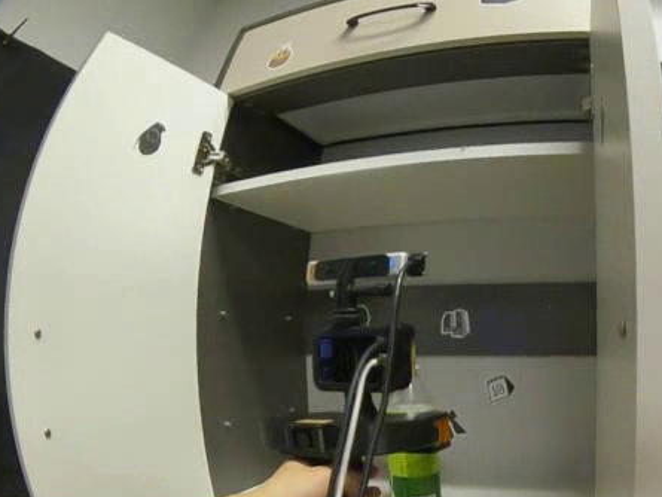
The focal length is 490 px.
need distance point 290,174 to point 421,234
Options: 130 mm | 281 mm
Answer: 281 mm
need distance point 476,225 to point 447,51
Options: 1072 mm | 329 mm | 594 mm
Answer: 329 mm
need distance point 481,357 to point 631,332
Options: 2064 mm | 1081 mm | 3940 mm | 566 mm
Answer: 566 mm
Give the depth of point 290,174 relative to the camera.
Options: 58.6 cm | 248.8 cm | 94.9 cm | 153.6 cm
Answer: 58.6 cm
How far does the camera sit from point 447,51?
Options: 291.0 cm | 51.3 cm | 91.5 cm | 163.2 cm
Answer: 51.3 cm
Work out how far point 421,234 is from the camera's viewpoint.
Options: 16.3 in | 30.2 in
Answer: 30.2 in
